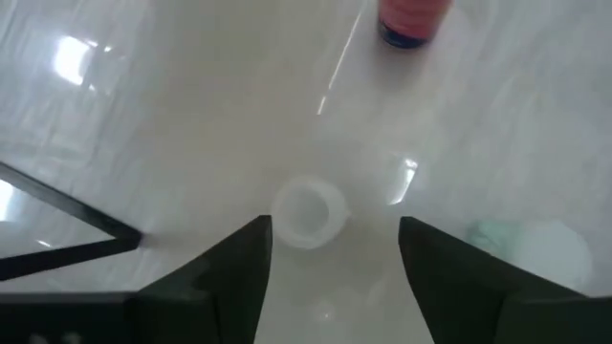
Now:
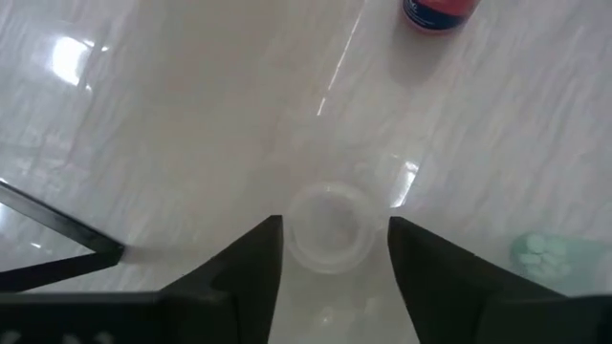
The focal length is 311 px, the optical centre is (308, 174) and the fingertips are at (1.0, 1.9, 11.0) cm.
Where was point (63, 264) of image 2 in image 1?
[88, 247]
